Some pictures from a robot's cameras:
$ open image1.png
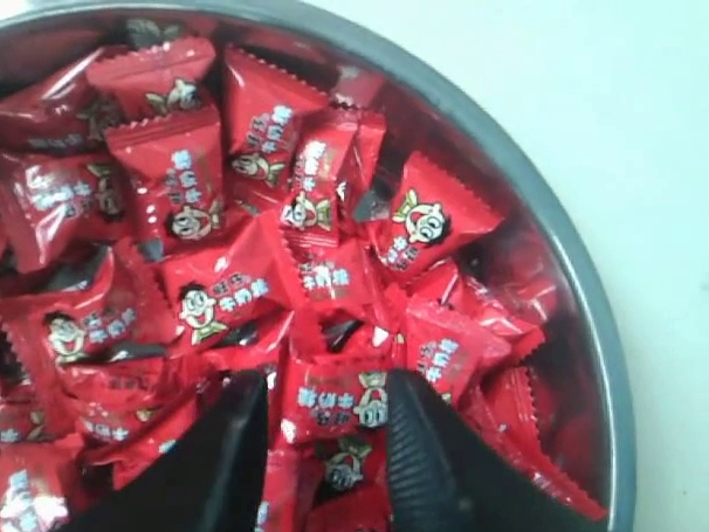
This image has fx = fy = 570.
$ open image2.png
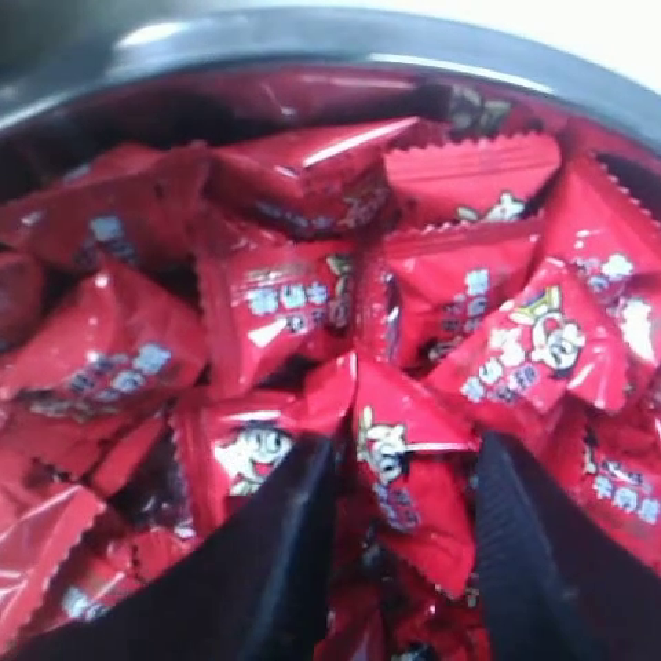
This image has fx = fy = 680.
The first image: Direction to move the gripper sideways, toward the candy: left.
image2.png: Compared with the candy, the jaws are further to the left in the image.
